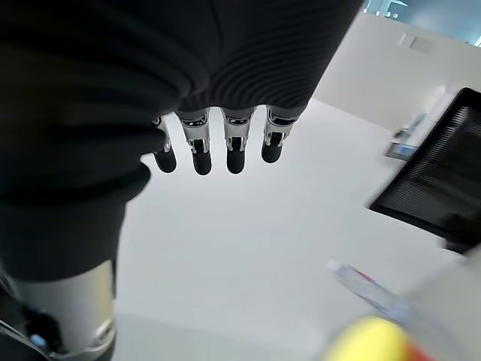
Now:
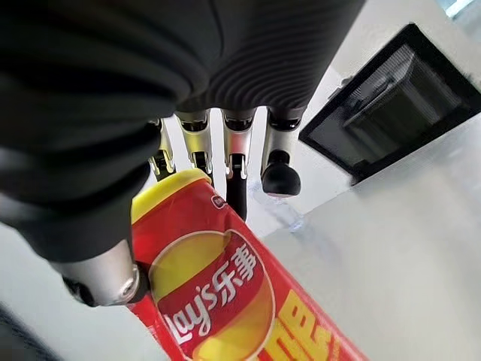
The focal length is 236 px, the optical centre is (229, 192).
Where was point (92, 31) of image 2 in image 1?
on the gripper
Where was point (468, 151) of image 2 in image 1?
out of view
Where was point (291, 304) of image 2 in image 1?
out of view
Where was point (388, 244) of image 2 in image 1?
out of view
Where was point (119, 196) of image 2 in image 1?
on the gripper
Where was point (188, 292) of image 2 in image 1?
out of view
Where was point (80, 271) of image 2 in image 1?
on the gripper
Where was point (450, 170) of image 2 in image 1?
out of view
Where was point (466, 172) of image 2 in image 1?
out of view
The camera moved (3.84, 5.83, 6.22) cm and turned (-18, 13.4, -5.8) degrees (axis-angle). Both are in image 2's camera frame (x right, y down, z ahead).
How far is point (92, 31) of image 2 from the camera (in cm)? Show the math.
In image 1: it moves with the camera, so can't triangulate
Depth ≈ 3.8 cm
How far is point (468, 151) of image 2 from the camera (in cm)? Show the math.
In image 1: out of view, so can't triangulate
Depth ≈ 37.2 cm
